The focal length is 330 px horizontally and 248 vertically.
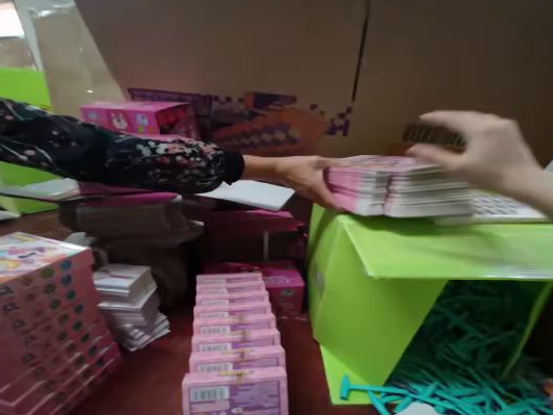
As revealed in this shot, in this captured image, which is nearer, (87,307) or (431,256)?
(431,256)

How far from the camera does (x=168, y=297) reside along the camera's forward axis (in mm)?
698

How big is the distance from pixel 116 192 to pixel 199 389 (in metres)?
0.438

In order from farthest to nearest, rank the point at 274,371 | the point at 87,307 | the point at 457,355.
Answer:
the point at 457,355, the point at 87,307, the point at 274,371

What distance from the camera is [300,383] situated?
52.6 centimetres

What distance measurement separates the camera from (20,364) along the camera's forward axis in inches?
15.66

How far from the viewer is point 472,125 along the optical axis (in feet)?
1.123

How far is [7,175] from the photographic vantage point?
1.367 m

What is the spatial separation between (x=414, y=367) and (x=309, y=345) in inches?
8.12

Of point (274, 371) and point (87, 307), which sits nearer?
point (274, 371)

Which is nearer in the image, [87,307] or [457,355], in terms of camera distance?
[87,307]

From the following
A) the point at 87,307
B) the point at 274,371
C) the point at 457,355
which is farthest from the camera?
the point at 457,355

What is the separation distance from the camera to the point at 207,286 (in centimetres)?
60.0

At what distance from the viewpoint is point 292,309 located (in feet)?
2.262

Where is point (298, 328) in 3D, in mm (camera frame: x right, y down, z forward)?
(51, 359, 690)

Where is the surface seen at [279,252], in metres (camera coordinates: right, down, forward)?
(0.008, 0.153, 0.833)

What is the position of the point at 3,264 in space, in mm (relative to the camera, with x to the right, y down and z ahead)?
(-341, 94, 406)

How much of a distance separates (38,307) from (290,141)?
2.290 ft

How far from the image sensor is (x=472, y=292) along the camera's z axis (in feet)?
2.125

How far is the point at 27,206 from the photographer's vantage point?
1486mm

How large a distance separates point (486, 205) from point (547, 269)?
20.9 cm

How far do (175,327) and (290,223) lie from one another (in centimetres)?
43.3

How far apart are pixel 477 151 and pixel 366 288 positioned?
0.972 feet
